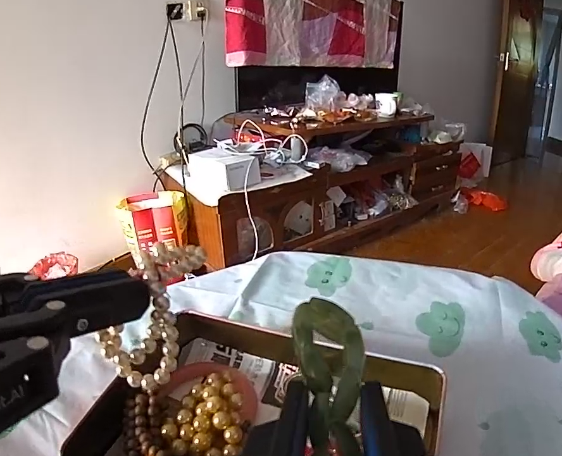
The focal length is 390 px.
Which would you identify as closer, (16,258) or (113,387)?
(113,387)

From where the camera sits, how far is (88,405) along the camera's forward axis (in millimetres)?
238

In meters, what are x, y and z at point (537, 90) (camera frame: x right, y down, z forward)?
(2.464, -1.505, 3.097)

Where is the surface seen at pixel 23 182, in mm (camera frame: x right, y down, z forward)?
(-923, -203, 1167)

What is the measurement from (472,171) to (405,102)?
84.2cm

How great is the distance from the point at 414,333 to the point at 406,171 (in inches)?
59.68

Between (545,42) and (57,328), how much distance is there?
170.76 inches

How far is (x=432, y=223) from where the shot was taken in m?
1.857

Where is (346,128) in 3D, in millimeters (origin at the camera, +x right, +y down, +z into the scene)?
(222, -358, 1333)

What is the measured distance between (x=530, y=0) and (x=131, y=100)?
10.602ft

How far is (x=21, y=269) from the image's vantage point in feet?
4.051

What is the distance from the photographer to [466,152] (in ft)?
7.841

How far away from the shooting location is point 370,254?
156.9cm

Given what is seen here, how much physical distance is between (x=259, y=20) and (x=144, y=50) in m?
0.422

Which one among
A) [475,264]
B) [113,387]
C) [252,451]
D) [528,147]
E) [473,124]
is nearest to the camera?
[252,451]

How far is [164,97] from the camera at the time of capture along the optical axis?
137.5 centimetres

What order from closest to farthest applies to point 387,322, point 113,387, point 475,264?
point 113,387 → point 387,322 → point 475,264

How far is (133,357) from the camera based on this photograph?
5.62 inches

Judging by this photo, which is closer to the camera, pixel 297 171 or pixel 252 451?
pixel 252 451

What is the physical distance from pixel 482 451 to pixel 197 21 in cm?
154.8

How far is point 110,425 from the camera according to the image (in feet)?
0.682

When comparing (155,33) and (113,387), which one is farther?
(155,33)

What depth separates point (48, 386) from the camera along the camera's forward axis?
0.292 feet
